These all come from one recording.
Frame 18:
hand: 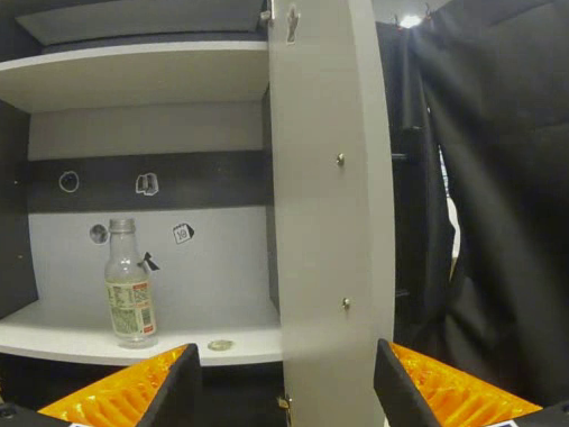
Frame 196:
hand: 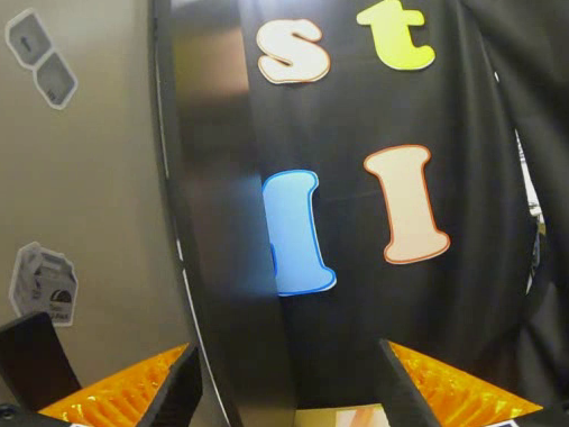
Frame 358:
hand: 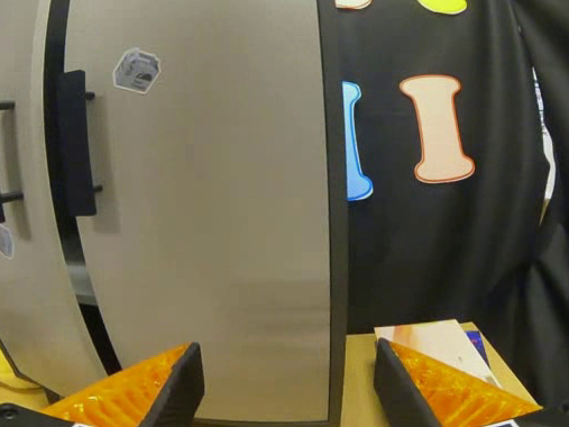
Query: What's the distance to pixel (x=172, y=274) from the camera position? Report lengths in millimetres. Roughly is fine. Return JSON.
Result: {"value_mm": 326}
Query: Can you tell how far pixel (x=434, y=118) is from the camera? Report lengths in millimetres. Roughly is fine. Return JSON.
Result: {"value_mm": 799}
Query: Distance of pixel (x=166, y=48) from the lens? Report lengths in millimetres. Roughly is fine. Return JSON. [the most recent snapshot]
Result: {"value_mm": 265}
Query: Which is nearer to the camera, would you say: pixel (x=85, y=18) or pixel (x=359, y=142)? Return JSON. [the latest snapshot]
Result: {"value": "pixel (x=85, y=18)"}
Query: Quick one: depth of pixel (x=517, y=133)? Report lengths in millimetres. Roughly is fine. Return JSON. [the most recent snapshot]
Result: {"value_mm": 787}
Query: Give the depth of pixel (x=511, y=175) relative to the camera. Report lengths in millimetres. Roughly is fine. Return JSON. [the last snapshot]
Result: {"value_mm": 811}
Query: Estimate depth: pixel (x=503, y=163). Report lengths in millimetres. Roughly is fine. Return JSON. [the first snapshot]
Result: {"value_mm": 824}
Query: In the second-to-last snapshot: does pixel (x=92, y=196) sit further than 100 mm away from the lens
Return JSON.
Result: {"value": true}
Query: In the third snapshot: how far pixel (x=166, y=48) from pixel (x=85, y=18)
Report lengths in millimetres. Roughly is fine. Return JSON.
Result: {"value_mm": 98}
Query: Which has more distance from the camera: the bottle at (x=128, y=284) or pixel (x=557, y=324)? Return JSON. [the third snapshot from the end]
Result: {"value": "pixel (x=557, y=324)"}
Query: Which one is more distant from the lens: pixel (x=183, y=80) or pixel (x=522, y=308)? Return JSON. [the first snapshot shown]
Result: {"value": "pixel (x=522, y=308)"}
